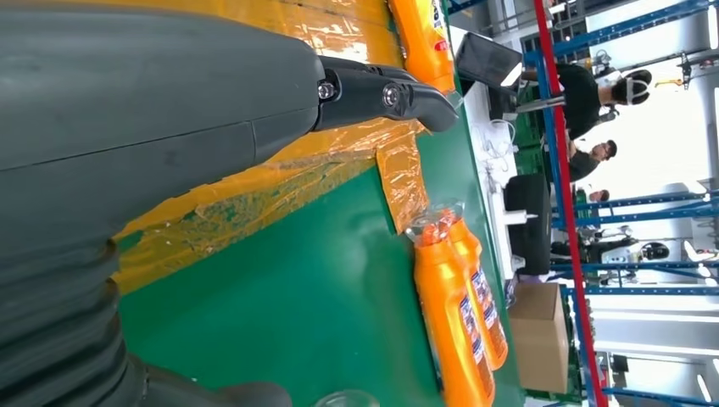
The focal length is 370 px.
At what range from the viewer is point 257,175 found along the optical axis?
0.305m
